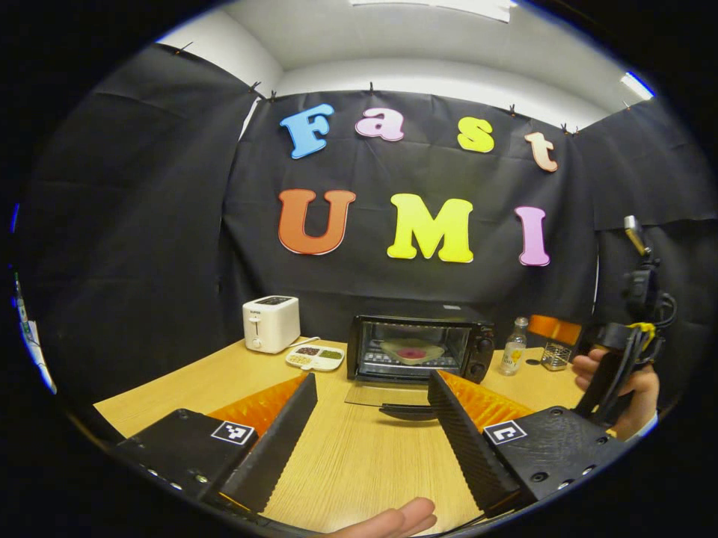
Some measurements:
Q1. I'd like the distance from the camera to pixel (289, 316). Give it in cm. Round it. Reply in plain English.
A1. Measured from the camera, pixel (289, 316) is 70 centimetres away.

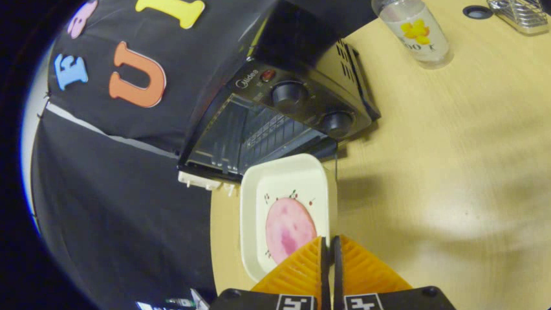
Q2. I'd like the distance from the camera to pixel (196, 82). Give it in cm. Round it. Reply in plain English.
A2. Measured from the camera, pixel (196, 82) is 64 centimetres away.

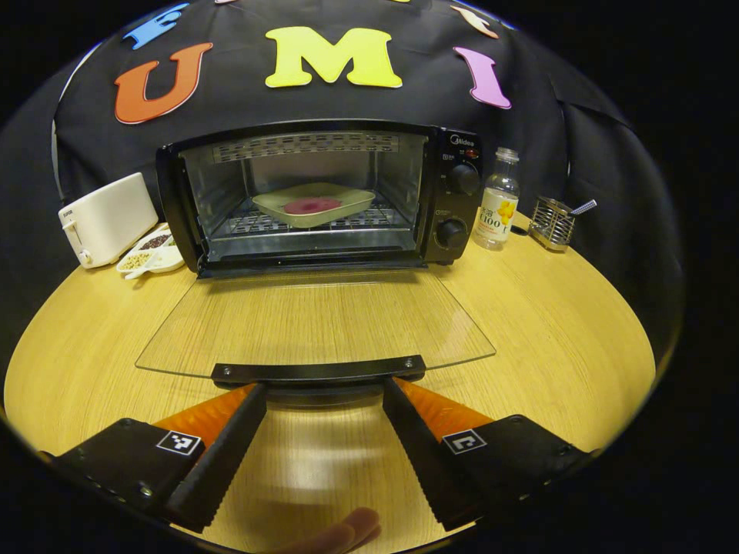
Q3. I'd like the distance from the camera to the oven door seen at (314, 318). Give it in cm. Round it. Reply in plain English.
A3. Measured from the camera, the oven door seen at (314, 318) is 23 centimetres away.

